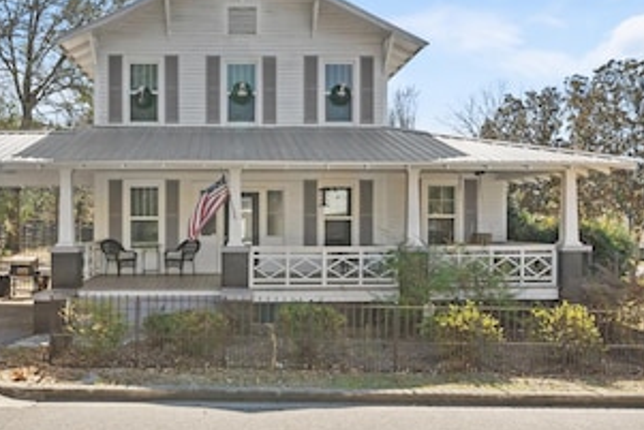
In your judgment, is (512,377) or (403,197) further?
(403,197)

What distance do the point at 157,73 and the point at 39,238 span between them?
28135 mm

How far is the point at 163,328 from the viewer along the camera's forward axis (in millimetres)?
9948

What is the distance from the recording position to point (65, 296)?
1251cm

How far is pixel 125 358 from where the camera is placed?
9.61 meters

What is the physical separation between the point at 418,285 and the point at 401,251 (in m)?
0.81

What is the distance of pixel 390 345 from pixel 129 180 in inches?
311

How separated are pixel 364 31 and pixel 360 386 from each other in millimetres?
10384

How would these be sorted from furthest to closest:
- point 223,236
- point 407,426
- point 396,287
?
point 223,236, point 396,287, point 407,426

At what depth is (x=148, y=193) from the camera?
16356 millimetres

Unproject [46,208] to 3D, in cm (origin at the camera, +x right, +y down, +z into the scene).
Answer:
(-1811, -43, 4347)

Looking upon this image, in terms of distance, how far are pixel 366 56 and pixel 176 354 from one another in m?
9.83

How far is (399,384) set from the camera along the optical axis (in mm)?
9064

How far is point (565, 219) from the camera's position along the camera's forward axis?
15.2m

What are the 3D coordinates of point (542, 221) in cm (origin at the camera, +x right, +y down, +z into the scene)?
(655, 21, 2173)

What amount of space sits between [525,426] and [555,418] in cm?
65

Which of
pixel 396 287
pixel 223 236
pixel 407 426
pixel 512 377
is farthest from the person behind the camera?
pixel 223 236

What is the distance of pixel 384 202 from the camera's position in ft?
55.6

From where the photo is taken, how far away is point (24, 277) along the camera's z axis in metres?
20.4

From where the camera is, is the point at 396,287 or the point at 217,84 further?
the point at 217,84

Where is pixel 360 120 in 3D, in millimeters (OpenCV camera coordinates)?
(877, -2281, 17051)

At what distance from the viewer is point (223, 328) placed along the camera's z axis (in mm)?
10120

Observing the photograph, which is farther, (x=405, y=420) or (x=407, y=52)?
(x=407, y=52)
